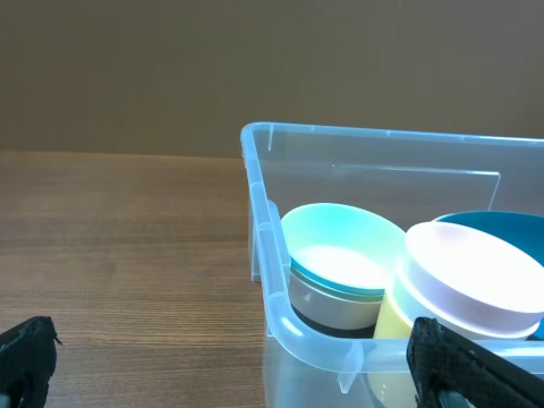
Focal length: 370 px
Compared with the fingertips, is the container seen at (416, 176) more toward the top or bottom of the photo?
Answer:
top
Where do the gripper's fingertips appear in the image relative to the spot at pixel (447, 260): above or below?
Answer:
below
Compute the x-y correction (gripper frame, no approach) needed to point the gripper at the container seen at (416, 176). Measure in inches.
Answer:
8 in right, then 3 in down
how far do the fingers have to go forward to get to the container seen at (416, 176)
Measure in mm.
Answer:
approx. 297 mm
